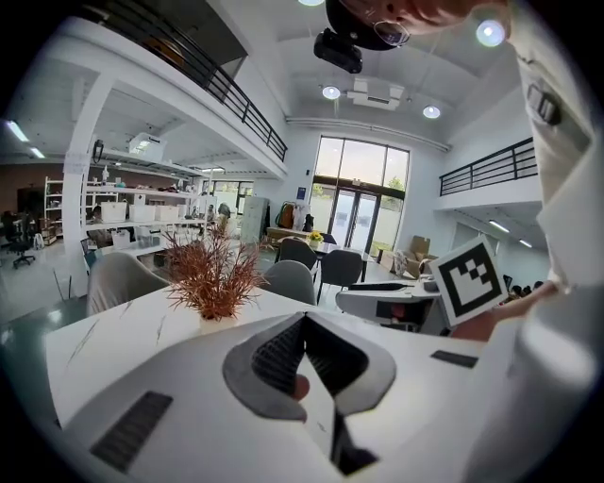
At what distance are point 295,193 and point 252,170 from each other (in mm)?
2050

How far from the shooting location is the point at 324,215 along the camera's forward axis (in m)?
5.293

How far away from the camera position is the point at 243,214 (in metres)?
5.273

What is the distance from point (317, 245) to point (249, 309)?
139.5 cm

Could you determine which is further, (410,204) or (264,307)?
(410,204)

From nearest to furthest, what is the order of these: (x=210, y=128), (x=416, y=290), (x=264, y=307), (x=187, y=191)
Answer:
(x=416, y=290)
(x=264, y=307)
(x=210, y=128)
(x=187, y=191)

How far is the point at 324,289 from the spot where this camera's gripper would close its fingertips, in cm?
245.2

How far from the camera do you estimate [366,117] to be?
392.3cm

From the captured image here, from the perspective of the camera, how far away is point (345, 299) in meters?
0.173

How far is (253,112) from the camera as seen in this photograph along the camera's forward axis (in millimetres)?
2803

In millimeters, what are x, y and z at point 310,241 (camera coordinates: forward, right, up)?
(1744, 88, 2)

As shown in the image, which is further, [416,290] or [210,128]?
[210,128]

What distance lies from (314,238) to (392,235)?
4482mm

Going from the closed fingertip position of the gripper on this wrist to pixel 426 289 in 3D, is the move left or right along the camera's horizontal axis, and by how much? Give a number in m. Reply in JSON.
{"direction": "right", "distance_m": 0.129}

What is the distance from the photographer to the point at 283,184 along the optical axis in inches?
206.06

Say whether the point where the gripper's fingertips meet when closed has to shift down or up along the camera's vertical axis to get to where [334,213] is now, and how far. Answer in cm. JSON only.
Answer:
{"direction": "up", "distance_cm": 112.2}

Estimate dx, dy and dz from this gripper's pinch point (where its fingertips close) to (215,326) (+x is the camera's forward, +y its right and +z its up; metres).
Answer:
(0.148, -0.199, -0.133)

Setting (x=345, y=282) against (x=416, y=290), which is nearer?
(x=416, y=290)

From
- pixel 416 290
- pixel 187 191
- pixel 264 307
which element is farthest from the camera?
pixel 187 191

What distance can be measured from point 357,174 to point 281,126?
3315 millimetres

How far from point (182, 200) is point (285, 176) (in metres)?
3.659

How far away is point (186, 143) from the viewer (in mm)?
2661

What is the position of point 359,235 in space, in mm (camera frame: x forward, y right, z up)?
(5158, 2116, 255)

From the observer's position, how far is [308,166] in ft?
16.297

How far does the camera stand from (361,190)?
15.944 feet

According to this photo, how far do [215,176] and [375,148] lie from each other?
7.018 m

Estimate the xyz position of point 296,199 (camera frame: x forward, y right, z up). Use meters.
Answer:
(5.198, -0.225, 1.596)
